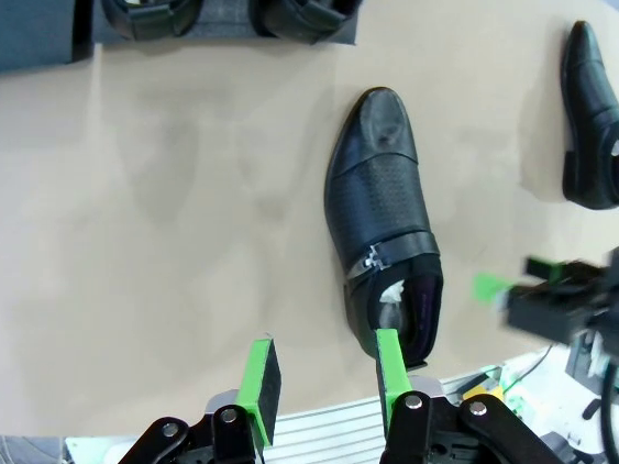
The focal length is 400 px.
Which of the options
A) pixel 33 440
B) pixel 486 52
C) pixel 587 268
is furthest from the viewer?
pixel 33 440

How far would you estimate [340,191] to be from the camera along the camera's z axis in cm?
37.4

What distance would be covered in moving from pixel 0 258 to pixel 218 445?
367 millimetres

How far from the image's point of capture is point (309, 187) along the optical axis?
1.291 ft

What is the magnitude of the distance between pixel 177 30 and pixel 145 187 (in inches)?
6.41

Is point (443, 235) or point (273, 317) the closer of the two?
point (273, 317)

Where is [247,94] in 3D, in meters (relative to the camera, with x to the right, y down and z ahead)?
(-0.058, -0.129, 0.356)

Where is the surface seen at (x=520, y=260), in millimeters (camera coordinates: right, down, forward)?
(293, 37, 502)

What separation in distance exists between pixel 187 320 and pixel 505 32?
1.650 ft

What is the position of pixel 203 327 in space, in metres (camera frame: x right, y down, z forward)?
(-0.109, 0.097, 0.395)

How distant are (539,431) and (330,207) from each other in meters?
0.72

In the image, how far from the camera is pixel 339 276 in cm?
42.5

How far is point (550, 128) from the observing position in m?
0.47

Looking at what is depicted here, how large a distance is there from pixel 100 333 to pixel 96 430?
0.442ft

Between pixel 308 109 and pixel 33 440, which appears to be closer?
pixel 308 109

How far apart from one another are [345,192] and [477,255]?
0.22 metres

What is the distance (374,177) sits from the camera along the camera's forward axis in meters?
0.36

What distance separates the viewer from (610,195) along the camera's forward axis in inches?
16.62

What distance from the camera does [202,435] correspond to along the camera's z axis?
9.7cm

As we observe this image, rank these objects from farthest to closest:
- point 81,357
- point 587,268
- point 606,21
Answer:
point 606,21, point 81,357, point 587,268

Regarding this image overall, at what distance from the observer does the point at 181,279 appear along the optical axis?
14.85 inches

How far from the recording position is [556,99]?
46.1 cm

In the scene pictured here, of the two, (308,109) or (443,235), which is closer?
(308,109)
